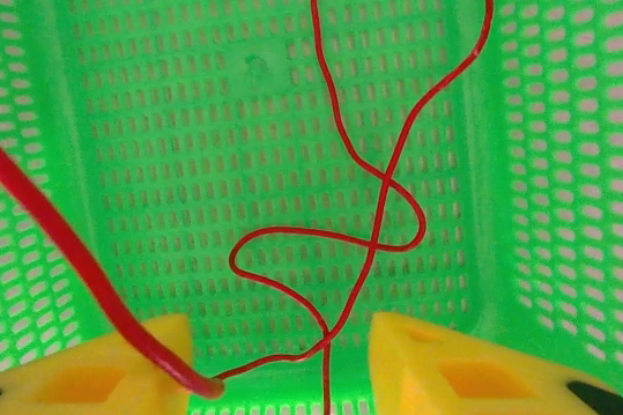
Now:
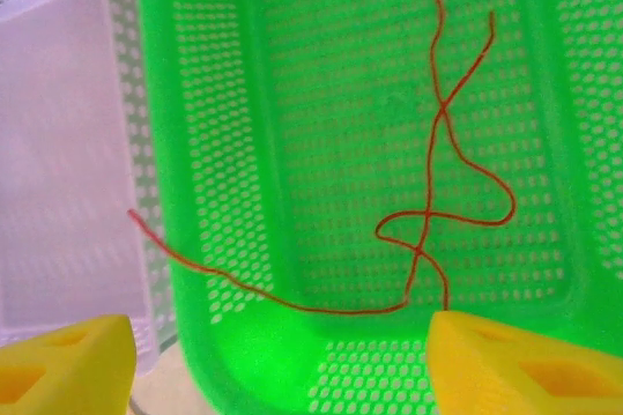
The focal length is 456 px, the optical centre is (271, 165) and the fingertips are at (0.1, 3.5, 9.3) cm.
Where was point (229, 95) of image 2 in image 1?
out of view
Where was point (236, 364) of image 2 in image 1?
out of view
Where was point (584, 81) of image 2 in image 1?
[521, 51]
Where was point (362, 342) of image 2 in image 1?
[212, 409]
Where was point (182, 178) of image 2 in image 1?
out of view
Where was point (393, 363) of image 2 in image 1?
out of view
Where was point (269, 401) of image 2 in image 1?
out of view
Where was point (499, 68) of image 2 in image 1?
[406, 24]
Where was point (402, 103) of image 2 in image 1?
[270, 67]
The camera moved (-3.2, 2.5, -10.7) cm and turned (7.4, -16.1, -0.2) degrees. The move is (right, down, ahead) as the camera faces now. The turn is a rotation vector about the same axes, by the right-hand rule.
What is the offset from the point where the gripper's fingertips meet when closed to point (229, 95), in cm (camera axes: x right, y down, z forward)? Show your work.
Match in image 1: out of view, so can't triangulate
Depth by eye ~ 31.8 cm
Right of the camera = (x - centre x) * depth / focal length = (229 - 271) * 31.8 / 456 = -2.9 cm
Down from the camera = (y - centre y) * depth / focal length = (95 - 165) * 31.8 / 456 = -4.9 cm
From the fingertips = (right, down, depth) - fingertips = (-2.9, -4.9, 31.8) - (0.1, 3.5, 9.3) = (-3.0, -8.4, 22.5) cm
Between the fingers? no
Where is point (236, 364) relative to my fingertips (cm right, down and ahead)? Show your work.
Match in image 1: out of view, so can't triangulate
Depth by eye ~ 26.9 cm
Right of the camera = (x - centre x) * depth / focal length = (236 - 271) * 26.9 / 456 = -2.1 cm
Down from the camera = (y - centre y) * depth / focal length = (364 - 165) * 26.9 / 456 = 11.7 cm
From the fingertips = (right, down, depth) - fingertips = (-2.1, 11.7, 26.9) - (0.1, 3.5, 9.3) = (-2.2, 8.2, 17.6) cm
Between the fingers? no
